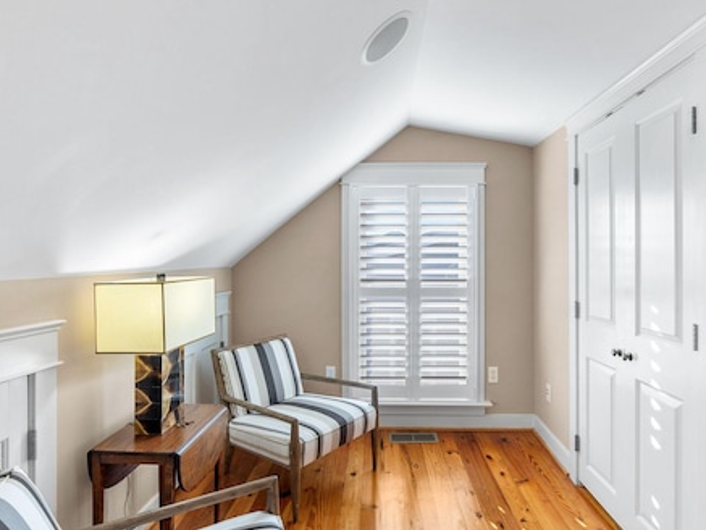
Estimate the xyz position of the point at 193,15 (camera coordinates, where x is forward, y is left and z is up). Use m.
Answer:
(1.18, 0.36, 0.56)

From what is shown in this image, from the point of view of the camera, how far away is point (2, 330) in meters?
1.55

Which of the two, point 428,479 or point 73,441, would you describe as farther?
point 428,479

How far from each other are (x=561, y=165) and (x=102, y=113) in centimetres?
274

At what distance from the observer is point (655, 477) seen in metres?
2.08

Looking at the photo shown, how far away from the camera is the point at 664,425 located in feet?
6.61

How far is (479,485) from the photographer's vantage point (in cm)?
292

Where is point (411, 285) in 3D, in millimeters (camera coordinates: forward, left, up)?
(3823, -442, -152)

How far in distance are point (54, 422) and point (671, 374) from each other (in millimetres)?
2285

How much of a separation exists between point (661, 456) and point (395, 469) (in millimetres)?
1593

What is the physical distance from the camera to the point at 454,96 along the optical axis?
3029 mm

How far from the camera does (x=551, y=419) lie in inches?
134

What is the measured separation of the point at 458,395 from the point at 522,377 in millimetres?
508

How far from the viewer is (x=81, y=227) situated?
1.69 metres

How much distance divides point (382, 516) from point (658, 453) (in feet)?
4.39

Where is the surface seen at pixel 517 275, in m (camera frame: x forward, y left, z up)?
(3.81, -1.25, -0.08)

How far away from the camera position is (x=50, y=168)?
50.8 inches

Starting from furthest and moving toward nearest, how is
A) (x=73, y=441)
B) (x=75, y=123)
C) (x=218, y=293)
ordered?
(x=218, y=293) > (x=73, y=441) > (x=75, y=123)

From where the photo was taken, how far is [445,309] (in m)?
3.81

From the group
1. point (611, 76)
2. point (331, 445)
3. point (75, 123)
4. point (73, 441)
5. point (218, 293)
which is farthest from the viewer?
point (218, 293)

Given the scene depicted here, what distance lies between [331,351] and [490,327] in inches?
47.7

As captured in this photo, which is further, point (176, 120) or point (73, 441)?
point (73, 441)
